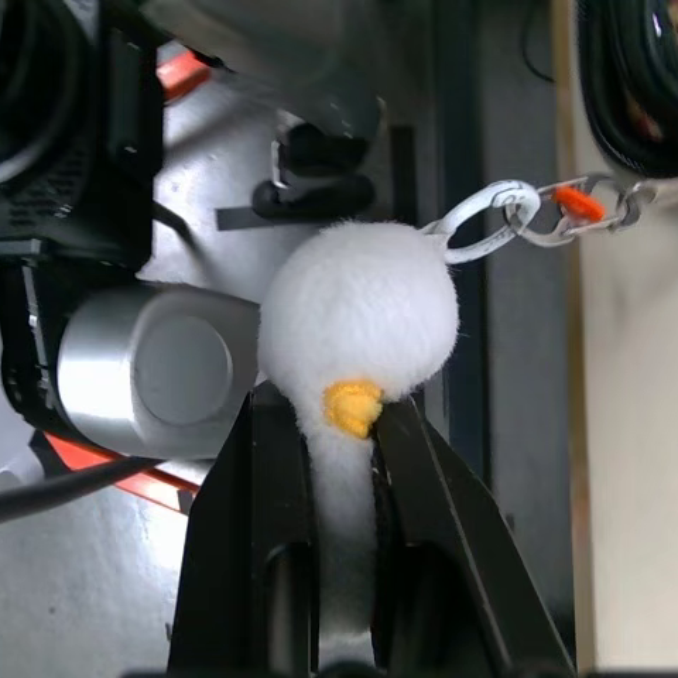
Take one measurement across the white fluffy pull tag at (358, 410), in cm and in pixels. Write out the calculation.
Physical size ≈ 5.8 cm
Opposite edges: (358, 223), (358, 633)
Size in pixels = 633 - 223 = 410 px
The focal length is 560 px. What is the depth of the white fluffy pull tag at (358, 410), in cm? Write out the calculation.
Distance from the camera = focal length · physical size / size in pixels = 560 · 5.8 / 410 = 7.9 cm
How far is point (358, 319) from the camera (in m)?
0.075
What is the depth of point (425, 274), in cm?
7.9
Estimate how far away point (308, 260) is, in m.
0.084
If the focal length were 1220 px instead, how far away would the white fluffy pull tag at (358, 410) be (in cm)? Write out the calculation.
Distance from the camera = focal length · physical size / size in pixels = 1220 · 5.8 / 410 = 17.3 cm
